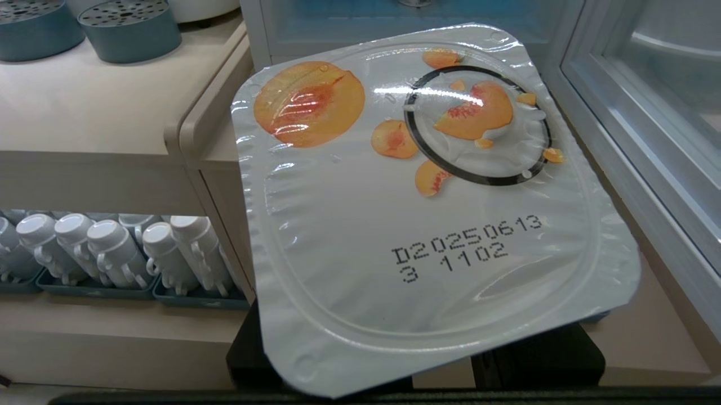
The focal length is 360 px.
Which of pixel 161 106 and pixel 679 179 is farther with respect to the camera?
pixel 161 106

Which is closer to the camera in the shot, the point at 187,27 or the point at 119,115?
the point at 119,115

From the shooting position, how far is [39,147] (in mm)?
377

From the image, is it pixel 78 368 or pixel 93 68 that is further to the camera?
pixel 78 368

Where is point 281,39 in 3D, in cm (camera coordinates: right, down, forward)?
(-9.5, -19.2, 43.0)

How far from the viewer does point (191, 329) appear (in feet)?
2.53

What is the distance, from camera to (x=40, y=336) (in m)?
0.79

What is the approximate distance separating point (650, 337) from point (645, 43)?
672 mm

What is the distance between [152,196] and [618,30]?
519 mm

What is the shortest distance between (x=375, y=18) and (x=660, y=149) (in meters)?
0.35

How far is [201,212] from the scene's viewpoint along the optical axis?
1.458 feet

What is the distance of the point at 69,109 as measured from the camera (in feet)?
1.40

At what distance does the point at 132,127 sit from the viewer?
1.311 ft

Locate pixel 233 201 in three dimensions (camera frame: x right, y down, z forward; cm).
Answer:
(-14.6, -0.2, 41.3)

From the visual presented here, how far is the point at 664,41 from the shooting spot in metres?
0.34

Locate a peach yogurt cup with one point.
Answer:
(428, 207)

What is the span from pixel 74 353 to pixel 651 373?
1.25 m

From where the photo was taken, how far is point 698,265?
21.2 centimetres
